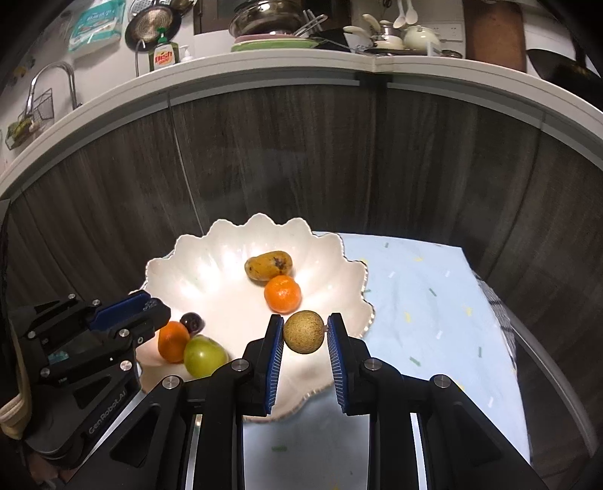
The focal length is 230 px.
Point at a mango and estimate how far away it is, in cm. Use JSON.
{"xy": [268, 265], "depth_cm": 28.4}
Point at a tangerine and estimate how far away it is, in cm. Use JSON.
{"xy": [173, 341], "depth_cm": 20.4}
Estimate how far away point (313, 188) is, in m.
0.525
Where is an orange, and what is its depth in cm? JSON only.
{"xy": [282, 294], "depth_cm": 26.7}
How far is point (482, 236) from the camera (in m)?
0.328
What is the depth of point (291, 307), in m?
0.271
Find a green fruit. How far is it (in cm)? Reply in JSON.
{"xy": [203, 356], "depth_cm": 19.4}
